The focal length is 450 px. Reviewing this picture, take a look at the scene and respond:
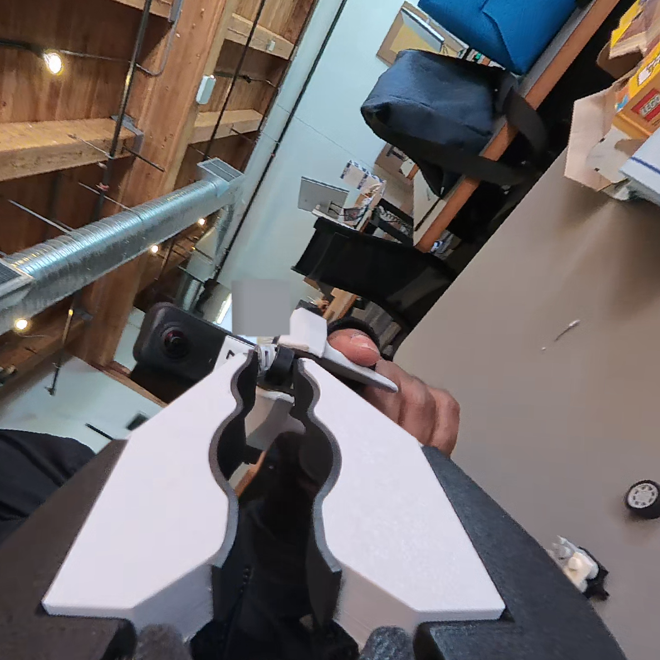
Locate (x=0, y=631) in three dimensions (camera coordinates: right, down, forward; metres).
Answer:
(-0.044, 0.040, 0.050)

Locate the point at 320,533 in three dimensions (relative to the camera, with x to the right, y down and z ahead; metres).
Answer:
(-0.002, 0.035, 0.071)

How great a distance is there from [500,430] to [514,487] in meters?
0.055

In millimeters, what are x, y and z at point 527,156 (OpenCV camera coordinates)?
(376, -326, 1008)

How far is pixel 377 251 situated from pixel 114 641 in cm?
149.5

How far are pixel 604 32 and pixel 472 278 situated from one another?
0.645 m

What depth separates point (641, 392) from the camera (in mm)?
238

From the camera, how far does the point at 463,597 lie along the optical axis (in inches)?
2.52

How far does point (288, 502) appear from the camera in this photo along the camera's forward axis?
35.7cm

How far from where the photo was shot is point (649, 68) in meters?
0.353

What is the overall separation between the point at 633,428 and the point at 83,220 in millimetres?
5509

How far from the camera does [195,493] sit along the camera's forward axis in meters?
0.076

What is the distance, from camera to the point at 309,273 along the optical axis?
5.491 ft

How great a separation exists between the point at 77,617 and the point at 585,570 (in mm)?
201

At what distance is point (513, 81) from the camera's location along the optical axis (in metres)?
1.038

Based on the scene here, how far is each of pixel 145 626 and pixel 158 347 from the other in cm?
23.4

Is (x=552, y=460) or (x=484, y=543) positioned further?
(x=552, y=460)

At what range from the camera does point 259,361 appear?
0.482ft

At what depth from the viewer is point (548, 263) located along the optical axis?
42.0 centimetres
